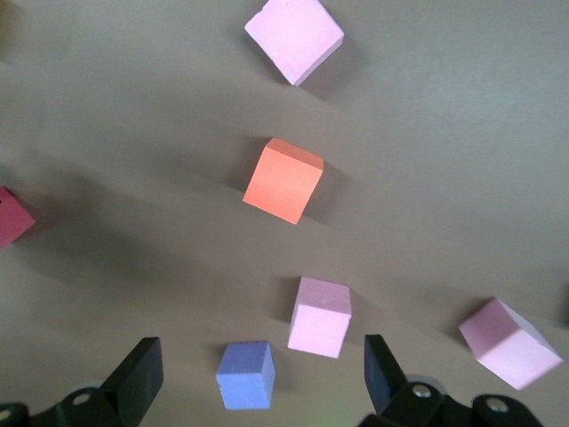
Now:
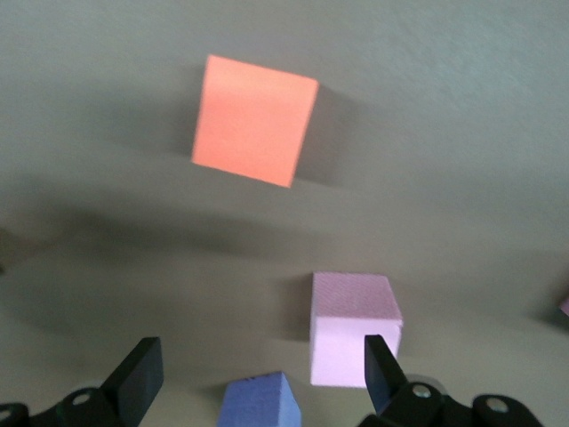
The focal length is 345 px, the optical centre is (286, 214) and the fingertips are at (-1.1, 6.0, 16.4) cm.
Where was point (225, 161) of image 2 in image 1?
[262, 204]
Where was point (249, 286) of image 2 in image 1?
[256, 279]
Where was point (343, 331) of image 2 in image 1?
[314, 317]
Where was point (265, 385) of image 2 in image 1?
[254, 348]
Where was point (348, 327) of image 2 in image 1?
[318, 315]
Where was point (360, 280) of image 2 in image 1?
[330, 286]
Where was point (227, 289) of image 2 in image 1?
[240, 278]
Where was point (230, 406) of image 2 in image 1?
[229, 357]
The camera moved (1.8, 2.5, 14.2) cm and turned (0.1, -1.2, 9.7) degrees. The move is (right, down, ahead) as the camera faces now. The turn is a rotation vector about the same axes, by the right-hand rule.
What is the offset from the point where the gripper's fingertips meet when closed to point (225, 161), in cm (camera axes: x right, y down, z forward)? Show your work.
Same point in image 1: (262, 204)
Lens distortion: small
Without the rotation = (262, 204) rotated by (-0.1, 1.2, -9.7) degrees = (268, 208)
Disparity in y = 208 - 161 = 47 px
Pixels from centre = 208 - 214 = -6 px
Depth = (focal length * move down - pixels from centre * move ahead) / disparity = (345 * 2.5 - (-6) * 14.2) / 47 = (862.5 - (-85.2)) / 47 = 947.7 / 47 = 20.2 cm
Right of the camera = (x - centre x) * depth / focal length = (225 - 286) * 20.2 / 345 = -3.6 cm
Down from the camera = (y - centre y) * depth / focal length = (161 - 214) * 20.2 / 345 = -3.1 cm
Offset = (right, down, depth) - fingertips = (-3.6, -3.1, 20.2) - (-1.1, 6.0, 16.4) = (-2.5, -9.1, 3.8) cm
If I closed now, would that point be between the fingertips? no
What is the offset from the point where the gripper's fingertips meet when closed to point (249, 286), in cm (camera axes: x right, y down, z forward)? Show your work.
Same point in image 1: (256, 279)
Lens distortion: small
Without the rotation = (256, 279) rotated by (-0.1, 1.2, -9.7) degrees = (275, 283)
Disparity in x = 275 - 249 = 26 px
Pixels from centre = 275 - 286 = -11 px
Depth = (focal length * move right - pixels from centre * move ahead) / disparity = (345 * 1.8 - (-11) * 14.2) / 26 = (621 - (-156.2)) / 26 = 777.2 / 26 = 29.9 cm
Right of the camera = (x - centre x) * depth / focal length = (249 - 286) * 29.9 / 345 = -3.2 cm
Down from the camera = (y - centre y) * depth / focal length = (286 - 214) * 29.9 / 345 = 6.2 cm
Offset = (right, down, depth) - fingertips = (-3.2, 6.2, 29.9) - (-1.1, 6.0, 16.4) = (-2.1, 0.2, 13.5) cm
If I closed now, would that point be between the fingertips? no
